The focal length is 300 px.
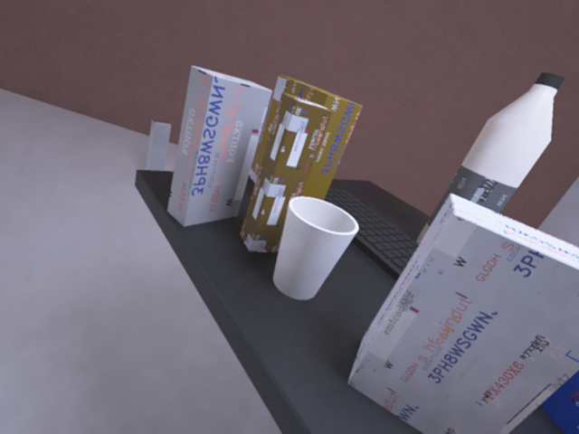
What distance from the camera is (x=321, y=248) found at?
0.904ft

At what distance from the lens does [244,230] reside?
375mm

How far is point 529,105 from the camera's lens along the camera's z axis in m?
0.43

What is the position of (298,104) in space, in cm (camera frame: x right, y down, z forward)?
(0.8, -10.8, 28.7)

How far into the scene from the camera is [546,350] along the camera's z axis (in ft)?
0.57

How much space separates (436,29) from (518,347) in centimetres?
266.5

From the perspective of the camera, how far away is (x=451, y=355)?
0.653ft

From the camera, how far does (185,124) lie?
33.0 cm

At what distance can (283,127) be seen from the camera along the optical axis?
305mm

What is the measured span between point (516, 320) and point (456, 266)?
0.04 metres

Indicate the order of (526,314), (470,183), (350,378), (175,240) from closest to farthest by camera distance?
(526,314)
(350,378)
(175,240)
(470,183)

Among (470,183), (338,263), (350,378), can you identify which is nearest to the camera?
(350,378)

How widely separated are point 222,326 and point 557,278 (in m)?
0.25

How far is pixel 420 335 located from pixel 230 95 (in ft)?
0.92

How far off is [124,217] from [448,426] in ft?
5.08

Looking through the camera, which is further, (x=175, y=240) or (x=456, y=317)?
(x=175, y=240)

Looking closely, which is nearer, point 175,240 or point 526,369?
point 526,369

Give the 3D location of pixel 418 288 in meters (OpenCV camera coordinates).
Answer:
(0.084, 0.047, 0.196)

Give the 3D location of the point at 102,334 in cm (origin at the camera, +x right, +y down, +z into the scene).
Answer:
(-56.4, 35.6, 90.8)

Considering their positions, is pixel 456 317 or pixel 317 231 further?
pixel 317 231

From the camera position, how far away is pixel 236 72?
2.35m

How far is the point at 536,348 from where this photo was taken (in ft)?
0.58

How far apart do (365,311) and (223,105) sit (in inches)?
10.63
